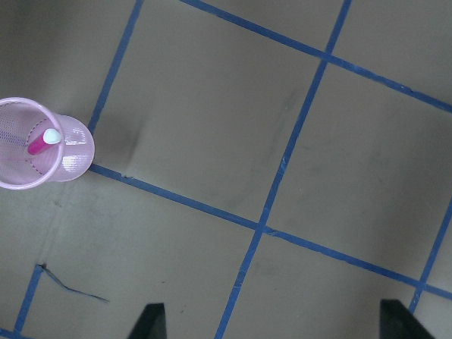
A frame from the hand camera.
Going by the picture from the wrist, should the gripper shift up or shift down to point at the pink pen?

up

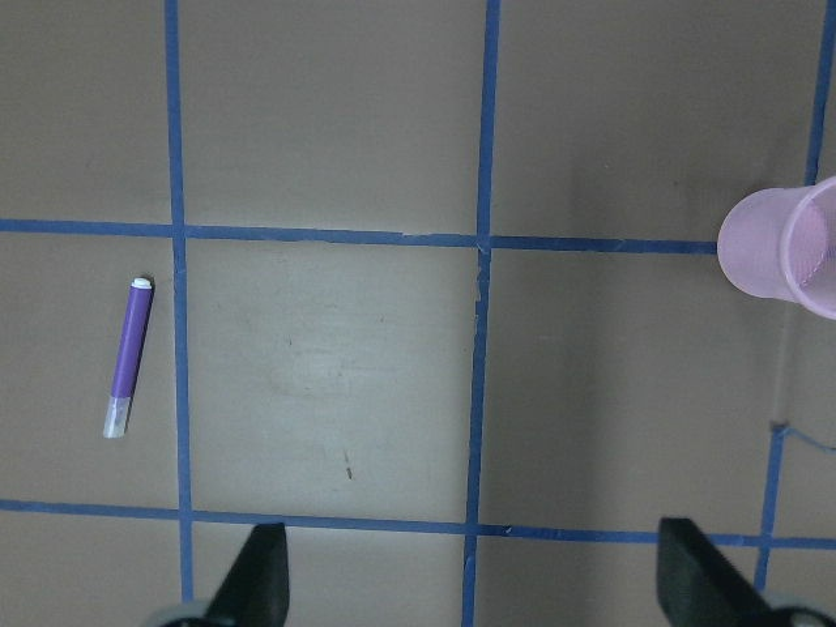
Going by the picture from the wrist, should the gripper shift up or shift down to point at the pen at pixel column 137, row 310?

up

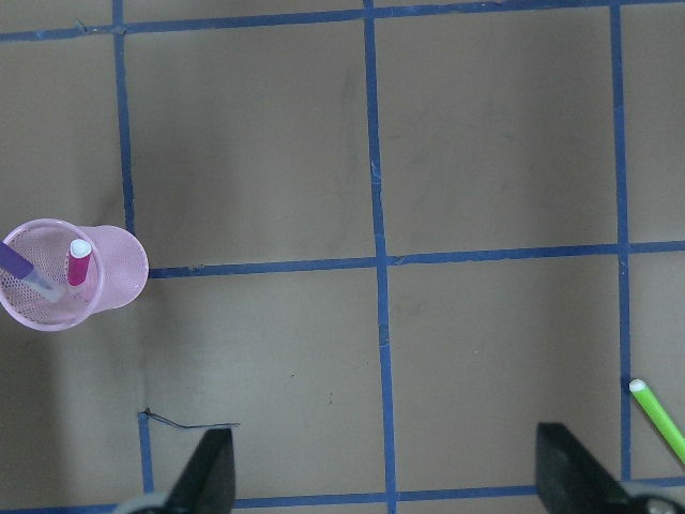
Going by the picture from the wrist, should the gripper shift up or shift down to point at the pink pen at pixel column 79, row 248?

up

